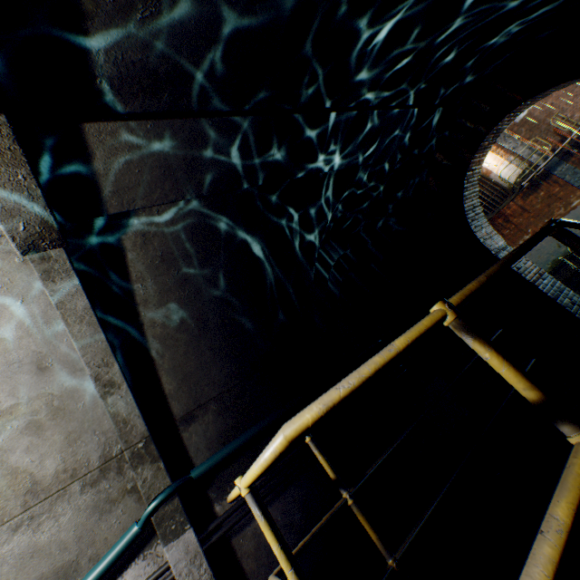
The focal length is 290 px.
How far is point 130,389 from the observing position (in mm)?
3059

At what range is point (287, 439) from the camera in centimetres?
62

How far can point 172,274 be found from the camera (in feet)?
11.4

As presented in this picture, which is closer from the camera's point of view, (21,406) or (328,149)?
(21,406)

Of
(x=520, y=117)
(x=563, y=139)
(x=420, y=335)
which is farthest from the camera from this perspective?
(x=520, y=117)

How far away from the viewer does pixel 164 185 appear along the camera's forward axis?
9.27 feet

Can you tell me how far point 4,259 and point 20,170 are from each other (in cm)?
97

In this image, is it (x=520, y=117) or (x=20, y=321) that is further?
(x=520, y=117)

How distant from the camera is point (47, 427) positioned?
285cm

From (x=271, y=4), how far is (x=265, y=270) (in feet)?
9.25

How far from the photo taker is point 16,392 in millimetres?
2754

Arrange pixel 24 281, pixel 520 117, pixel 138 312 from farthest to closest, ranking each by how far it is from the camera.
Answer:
1. pixel 520 117
2. pixel 138 312
3. pixel 24 281

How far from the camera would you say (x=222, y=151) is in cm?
294

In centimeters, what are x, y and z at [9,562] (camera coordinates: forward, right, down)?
(244, -236, 229)

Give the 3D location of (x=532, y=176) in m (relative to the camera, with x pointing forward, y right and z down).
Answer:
(15.51, 12.96, -6.08)

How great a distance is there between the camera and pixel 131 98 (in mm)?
2238

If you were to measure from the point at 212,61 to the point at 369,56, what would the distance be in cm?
181

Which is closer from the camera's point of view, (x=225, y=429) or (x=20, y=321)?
(x=20, y=321)

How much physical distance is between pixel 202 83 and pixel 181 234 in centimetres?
153

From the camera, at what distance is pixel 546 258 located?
15.1 m

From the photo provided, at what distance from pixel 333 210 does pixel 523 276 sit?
423 cm

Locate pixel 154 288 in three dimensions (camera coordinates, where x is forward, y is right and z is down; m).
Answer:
(3.38, -1.58, -0.02)

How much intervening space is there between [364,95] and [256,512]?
14.3ft
